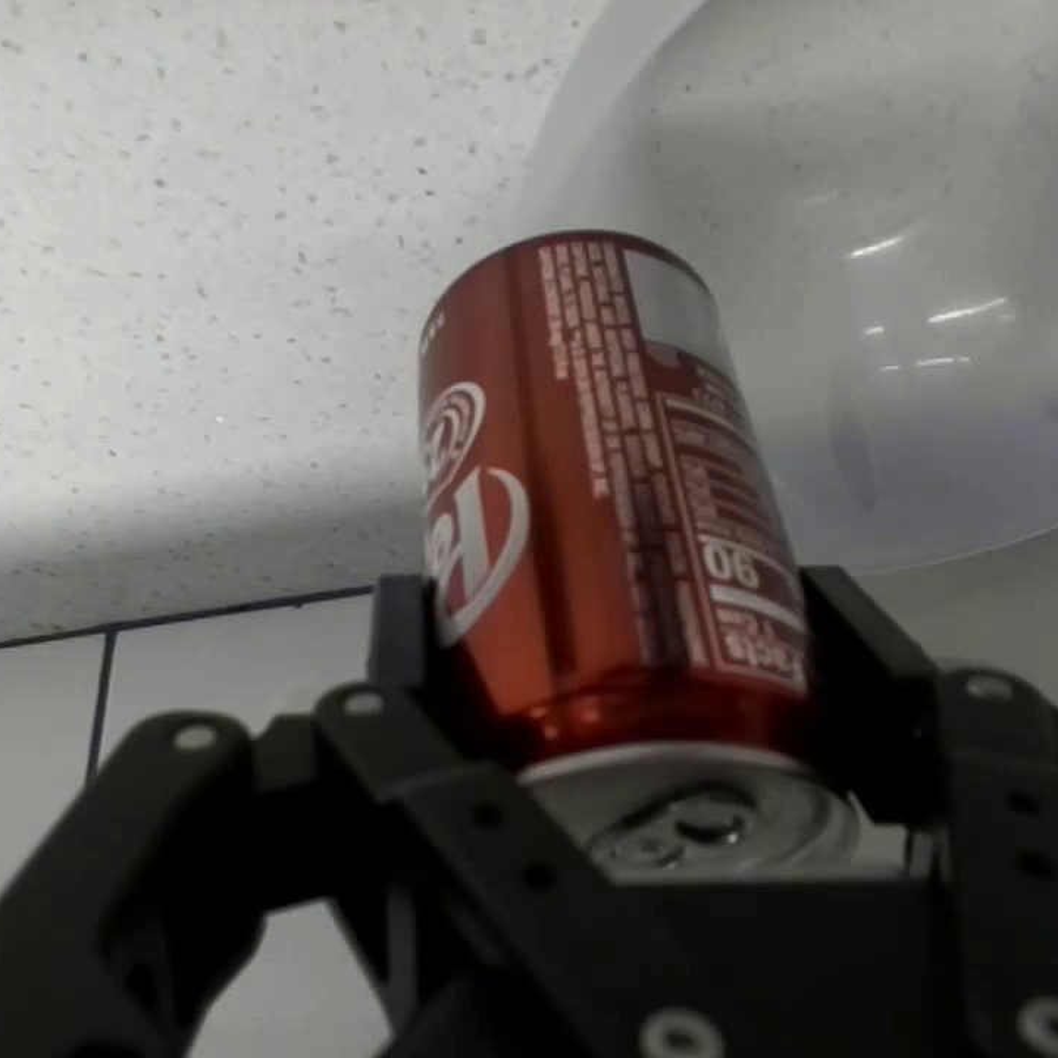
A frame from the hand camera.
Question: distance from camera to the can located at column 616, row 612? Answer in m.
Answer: 0.13 m

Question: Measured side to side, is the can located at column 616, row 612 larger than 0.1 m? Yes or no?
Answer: No

